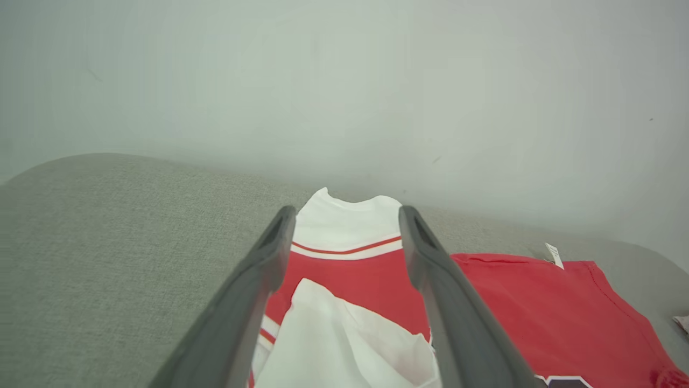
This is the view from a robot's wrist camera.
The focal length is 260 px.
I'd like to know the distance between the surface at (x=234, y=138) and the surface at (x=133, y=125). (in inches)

6.4 inches

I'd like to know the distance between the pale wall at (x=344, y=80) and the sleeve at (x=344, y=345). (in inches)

13.4 inches

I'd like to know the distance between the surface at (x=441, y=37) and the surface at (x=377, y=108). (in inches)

5.1 inches

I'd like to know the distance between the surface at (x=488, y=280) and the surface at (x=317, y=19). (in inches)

14.6 inches

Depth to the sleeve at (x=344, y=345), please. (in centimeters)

17.3 centimeters

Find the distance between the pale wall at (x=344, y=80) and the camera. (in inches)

15.3 inches

